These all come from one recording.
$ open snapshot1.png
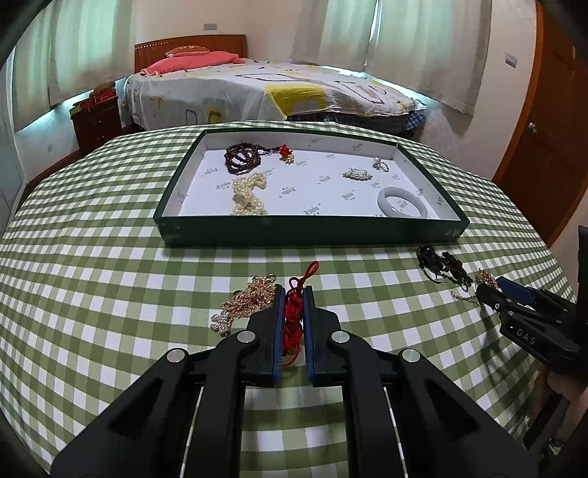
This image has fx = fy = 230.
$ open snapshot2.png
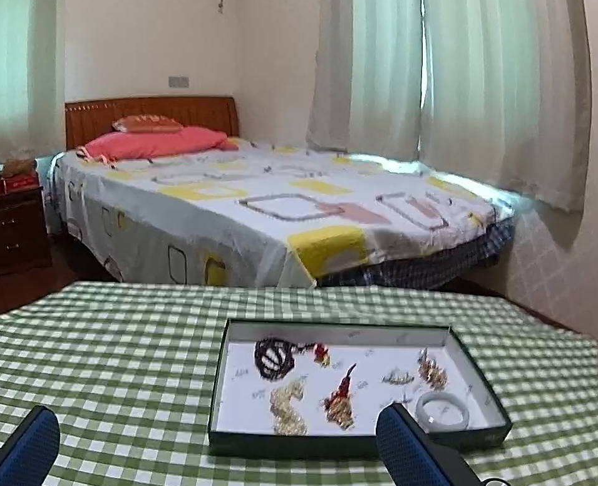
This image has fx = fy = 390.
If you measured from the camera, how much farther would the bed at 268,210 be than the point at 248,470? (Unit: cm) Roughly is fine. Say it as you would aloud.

sixty-two centimetres

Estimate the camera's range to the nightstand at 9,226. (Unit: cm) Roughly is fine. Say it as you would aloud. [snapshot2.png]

one hundred sixty-nine centimetres

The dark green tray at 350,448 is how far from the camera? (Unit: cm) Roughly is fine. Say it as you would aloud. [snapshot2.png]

thirty-three centimetres

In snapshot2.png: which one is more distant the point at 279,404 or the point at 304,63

the point at 304,63

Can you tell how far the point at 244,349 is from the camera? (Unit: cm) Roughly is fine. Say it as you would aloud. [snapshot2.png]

fifty centimetres

